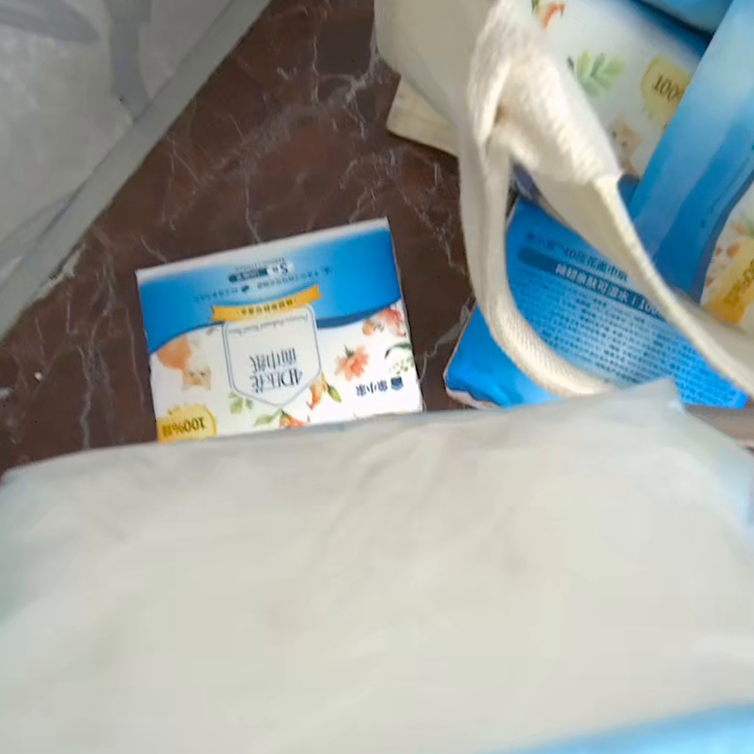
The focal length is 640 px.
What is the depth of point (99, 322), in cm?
39.1
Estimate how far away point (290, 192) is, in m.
0.390
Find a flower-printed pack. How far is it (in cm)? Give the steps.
Position in the image: (277, 322)
Endpoints: (150, 348), (405, 315)
Size in pixels = sqrt((405 - 150)^2 + (348 - 315)^2) = 257 px
Physical size: about 12.6 cm
Distance = focal length * physical size / size in pixels = 640 * 12.6 / 257 = 31.4 cm
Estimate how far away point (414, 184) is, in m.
0.384
